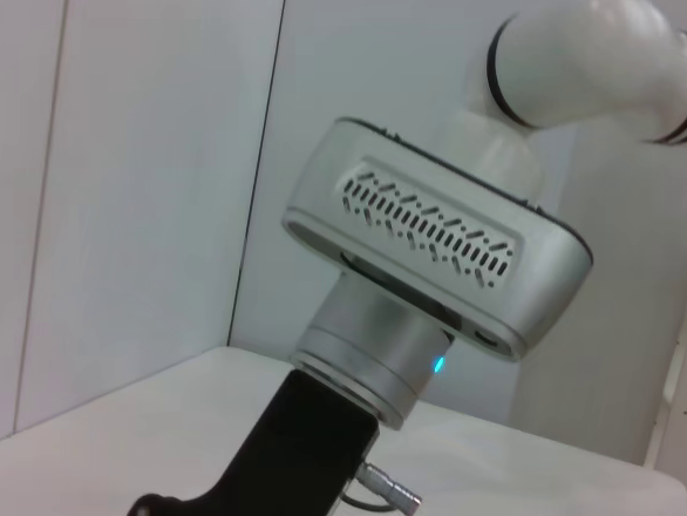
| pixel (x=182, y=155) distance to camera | 0.76 metres |
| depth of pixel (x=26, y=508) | 0.51 metres |
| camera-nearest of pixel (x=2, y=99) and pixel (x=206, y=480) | pixel (x=2, y=99) |
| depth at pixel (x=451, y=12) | 0.87 metres |
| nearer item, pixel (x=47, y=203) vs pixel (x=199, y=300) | pixel (x=47, y=203) |
